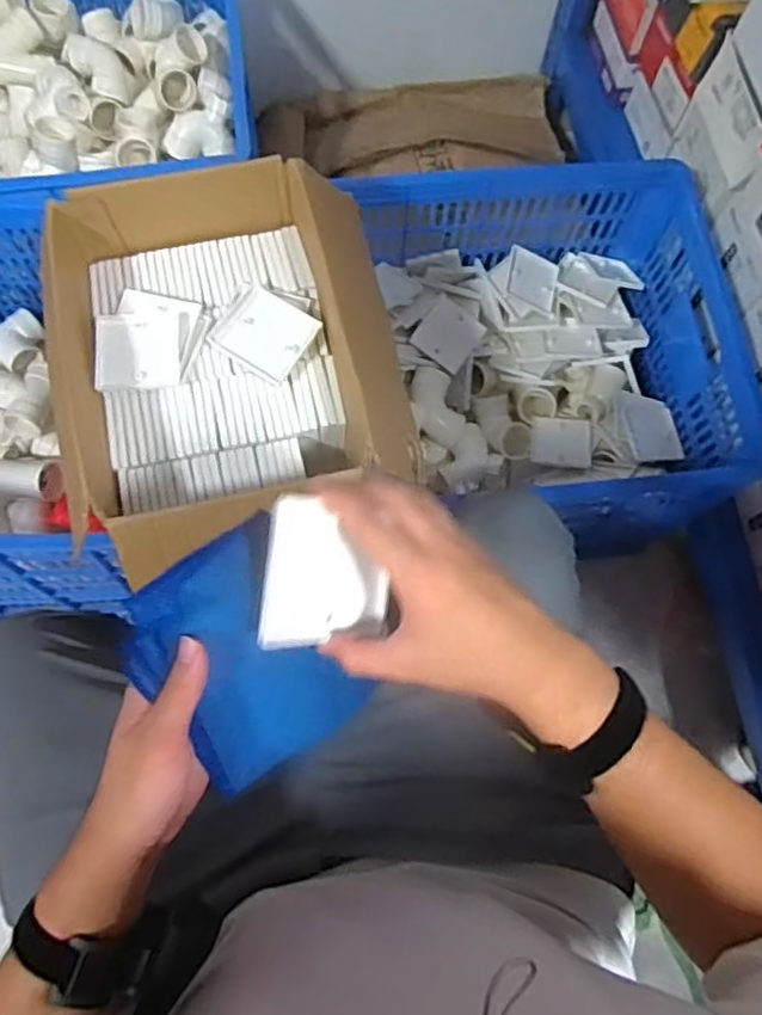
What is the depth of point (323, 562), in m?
0.43
